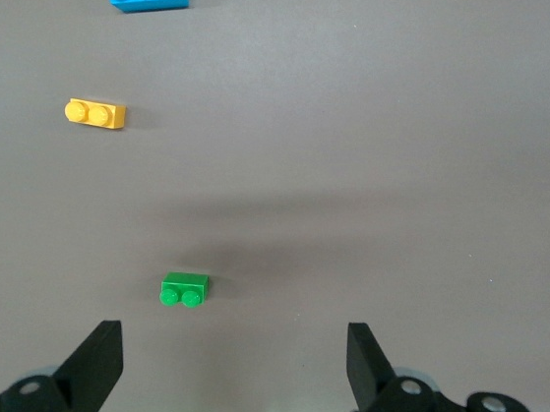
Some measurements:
Operator: Compute the depth of the green two-stud brick in camera coordinates. Report lengths in millimetres.
Robot: 555 millimetres
Operator: How far does the green two-stud brick extend at its longest in millimetres?
Robot: 67 millimetres
